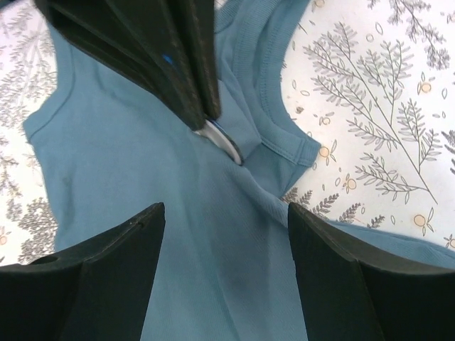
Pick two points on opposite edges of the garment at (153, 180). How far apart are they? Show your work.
True size ≈ 23.9 cm
Opposite edges: (46, 191), (308, 166)
Size in pixels = √((308 - 46)² + (191 - 166)²) = 263 px
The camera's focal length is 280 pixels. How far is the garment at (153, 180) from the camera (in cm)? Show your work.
Depth = focal length · true size / size in pixels = 280 · 23.9 / 263 = 25.4 cm
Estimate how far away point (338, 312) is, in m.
0.080
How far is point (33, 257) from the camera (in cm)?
25.8
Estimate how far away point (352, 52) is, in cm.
23.8
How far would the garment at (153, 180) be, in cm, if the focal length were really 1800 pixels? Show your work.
Depth = focal length · true size / size in pixels = 1800 · 23.9 / 263 = 163.6 cm
